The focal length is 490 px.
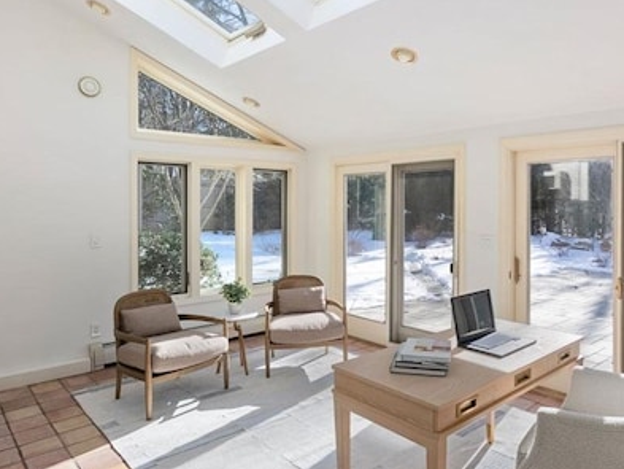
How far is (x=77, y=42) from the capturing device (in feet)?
14.7

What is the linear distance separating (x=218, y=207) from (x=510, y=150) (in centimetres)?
309

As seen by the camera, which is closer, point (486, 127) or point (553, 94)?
point (553, 94)

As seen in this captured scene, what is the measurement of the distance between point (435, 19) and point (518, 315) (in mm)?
2447

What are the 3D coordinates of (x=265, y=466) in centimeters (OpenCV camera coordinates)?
(-26, 134, 287)

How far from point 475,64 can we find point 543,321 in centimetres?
211

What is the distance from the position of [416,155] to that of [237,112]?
2.01 meters

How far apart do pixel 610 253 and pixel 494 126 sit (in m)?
1.33

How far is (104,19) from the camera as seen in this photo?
437 centimetres

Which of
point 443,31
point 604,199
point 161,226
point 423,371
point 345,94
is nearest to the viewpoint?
point 423,371

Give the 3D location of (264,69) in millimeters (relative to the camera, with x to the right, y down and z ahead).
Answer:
(-383, -1375, 4155)

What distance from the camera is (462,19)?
2784 millimetres

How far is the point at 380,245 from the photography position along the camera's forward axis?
5196 mm

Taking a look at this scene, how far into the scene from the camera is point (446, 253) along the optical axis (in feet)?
15.0

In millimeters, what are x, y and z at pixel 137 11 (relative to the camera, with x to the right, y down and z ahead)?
(-1333, -1716, 3929)

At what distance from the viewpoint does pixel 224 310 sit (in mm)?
5344

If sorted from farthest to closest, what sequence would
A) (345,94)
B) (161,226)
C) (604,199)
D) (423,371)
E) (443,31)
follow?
1. (161,226)
2. (345,94)
3. (604,199)
4. (443,31)
5. (423,371)

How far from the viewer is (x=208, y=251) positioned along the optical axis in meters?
5.42

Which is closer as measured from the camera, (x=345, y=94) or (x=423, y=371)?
(x=423, y=371)

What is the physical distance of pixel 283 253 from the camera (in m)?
6.02

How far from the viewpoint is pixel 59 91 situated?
14.6 feet

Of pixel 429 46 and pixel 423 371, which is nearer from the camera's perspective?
pixel 423 371

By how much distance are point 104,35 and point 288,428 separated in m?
3.76
